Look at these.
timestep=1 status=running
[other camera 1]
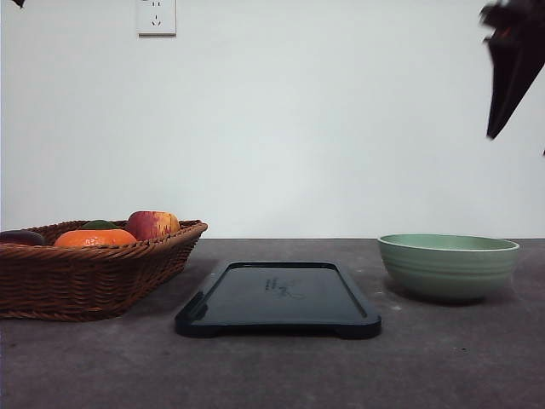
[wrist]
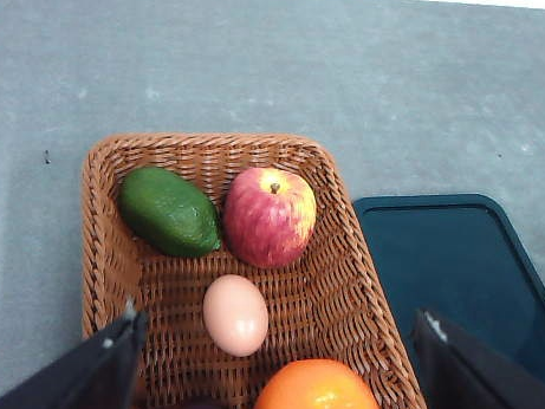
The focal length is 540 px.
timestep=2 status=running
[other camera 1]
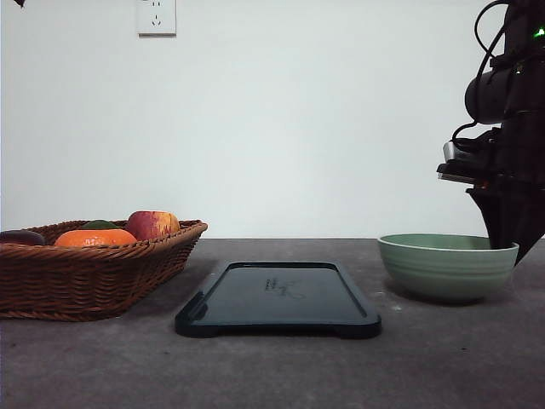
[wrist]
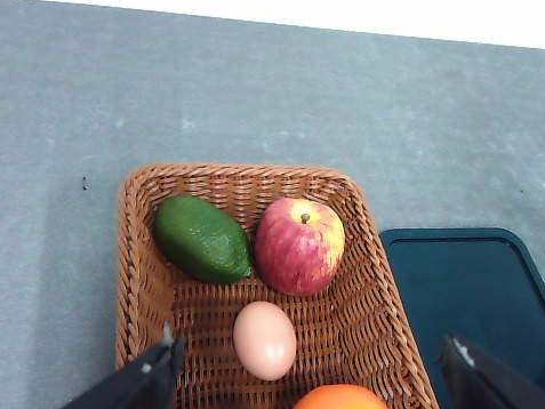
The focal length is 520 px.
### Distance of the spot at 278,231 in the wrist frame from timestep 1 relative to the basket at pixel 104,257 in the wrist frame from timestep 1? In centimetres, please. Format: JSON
{"result_cm": 11.8}

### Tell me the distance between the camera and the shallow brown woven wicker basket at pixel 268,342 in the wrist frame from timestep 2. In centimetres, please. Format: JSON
{"result_cm": 35.4}

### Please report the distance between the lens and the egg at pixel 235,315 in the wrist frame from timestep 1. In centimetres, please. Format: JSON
{"result_cm": 35.9}

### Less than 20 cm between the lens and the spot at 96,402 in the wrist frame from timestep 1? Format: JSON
{"result": true}

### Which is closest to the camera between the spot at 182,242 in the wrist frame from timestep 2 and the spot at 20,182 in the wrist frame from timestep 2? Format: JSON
{"result": "spot at 182,242 in the wrist frame from timestep 2"}

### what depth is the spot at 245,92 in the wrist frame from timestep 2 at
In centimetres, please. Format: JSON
{"result_cm": 60.1}

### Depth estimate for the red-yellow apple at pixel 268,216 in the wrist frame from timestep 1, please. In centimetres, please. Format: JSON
{"result_cm": 37.9}

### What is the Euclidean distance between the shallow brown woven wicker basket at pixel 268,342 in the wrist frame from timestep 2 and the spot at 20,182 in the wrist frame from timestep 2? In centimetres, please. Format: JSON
{"result_cm": 26.5}

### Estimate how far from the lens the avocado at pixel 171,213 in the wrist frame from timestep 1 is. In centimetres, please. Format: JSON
{"result_cm": 38.5}

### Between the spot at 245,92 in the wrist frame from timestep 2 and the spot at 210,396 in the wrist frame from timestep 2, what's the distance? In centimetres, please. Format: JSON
{"result_cm": 35.2}

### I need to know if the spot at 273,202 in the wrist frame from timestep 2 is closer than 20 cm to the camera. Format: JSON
{"result": false}

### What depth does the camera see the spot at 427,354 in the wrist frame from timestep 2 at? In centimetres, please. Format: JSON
{"result_cm": 41.9}

